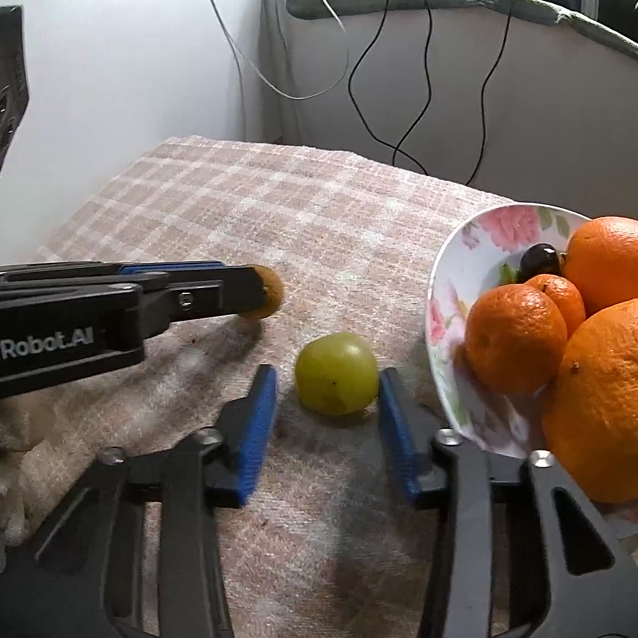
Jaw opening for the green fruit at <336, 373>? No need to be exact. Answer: 3 cm
